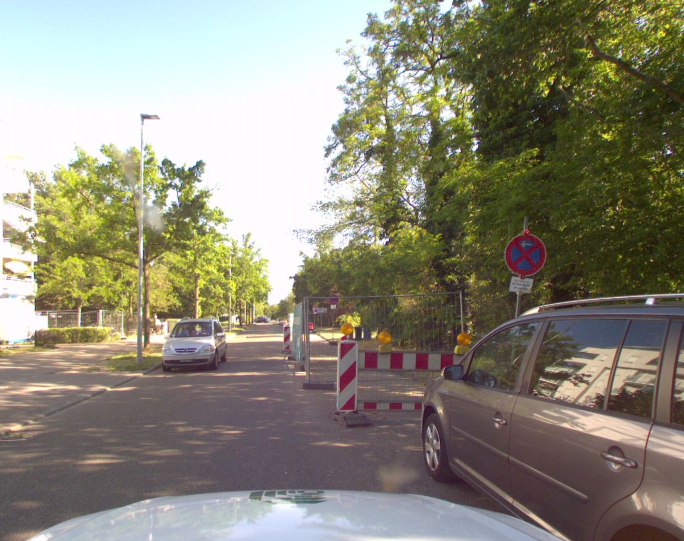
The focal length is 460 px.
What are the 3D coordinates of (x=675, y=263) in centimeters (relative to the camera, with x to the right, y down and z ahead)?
(423, -5, 667)

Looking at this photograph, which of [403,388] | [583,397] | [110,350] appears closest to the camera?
[583,397]

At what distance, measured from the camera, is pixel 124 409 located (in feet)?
24.8

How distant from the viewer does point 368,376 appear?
12.1 metres

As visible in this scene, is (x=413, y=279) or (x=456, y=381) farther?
(x=413, y=279)

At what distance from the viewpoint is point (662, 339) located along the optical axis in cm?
225

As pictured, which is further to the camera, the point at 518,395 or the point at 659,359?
the point at 518,395

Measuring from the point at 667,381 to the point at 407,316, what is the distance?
13.1 m

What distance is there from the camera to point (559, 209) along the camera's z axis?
7.55m

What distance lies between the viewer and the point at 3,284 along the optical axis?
3073 cm

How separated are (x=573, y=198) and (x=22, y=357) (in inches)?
696

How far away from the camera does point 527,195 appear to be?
8219mm

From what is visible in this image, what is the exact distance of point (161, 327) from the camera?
38398mm

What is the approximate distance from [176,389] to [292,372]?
3643 mm

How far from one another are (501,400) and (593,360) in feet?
2.61

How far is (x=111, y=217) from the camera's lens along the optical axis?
18720mm

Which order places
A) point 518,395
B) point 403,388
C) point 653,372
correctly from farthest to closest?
point 403,388 > point 518,395 > point 653,372

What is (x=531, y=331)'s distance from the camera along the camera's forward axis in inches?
127

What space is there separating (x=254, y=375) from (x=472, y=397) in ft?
30.2

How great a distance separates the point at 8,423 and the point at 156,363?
8.77 metres

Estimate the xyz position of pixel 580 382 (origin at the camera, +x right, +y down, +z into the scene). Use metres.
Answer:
(1.23, 0.59, 2.59)

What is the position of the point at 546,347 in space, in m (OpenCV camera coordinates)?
(1.20, 0.47, 2.93)

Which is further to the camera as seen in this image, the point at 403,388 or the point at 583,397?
the point at 403,388
